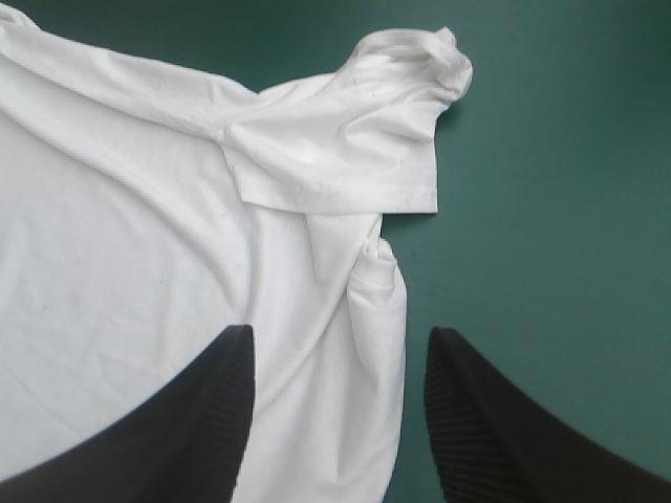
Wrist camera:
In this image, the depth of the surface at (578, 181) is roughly 0.40 meters.
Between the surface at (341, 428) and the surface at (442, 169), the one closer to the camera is the surface at (341, 428).
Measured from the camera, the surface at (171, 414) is 0.08 meters away.
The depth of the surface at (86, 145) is 0.44 meters.
